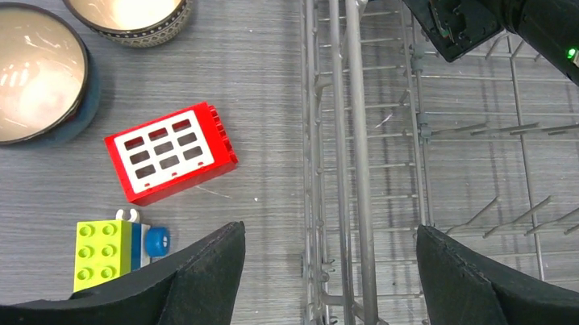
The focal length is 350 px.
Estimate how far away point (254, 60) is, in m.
0.373
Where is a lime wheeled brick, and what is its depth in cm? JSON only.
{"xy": [103, 236], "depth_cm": 26.1}
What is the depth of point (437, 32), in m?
0.263
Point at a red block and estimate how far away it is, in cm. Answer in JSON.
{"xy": [172, 152], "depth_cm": 31.2}
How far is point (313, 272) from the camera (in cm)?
33.8
